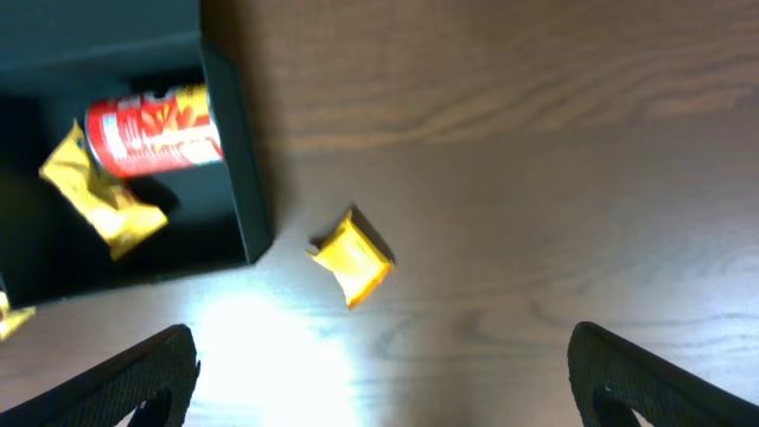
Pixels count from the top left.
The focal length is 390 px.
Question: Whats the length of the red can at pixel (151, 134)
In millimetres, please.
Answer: ~98 mm

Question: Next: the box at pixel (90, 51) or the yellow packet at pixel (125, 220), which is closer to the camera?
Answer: The box

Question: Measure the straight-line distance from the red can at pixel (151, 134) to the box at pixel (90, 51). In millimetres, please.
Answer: ~70 mm

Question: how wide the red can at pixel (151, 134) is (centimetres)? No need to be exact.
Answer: ~6 cm

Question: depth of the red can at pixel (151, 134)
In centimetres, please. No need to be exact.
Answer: ~30 cm

